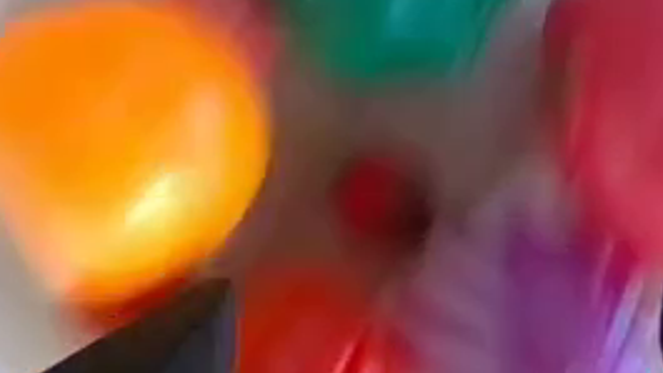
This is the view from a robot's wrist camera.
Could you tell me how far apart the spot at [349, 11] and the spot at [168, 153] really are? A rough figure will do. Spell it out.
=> four centimetres
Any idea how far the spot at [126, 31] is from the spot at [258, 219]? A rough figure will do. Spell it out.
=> six centimetres
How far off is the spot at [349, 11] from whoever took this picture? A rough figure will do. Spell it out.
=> fourteen centimetres
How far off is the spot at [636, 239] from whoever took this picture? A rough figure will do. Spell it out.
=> fifteen centimetres
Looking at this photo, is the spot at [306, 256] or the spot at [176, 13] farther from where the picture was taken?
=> the spot at [306, 256]
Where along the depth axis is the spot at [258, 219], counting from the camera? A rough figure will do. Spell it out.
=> eighteen centimetres
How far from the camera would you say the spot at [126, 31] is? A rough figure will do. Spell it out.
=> fourteen centimetres
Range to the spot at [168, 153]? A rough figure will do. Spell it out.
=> thirteen centimetres
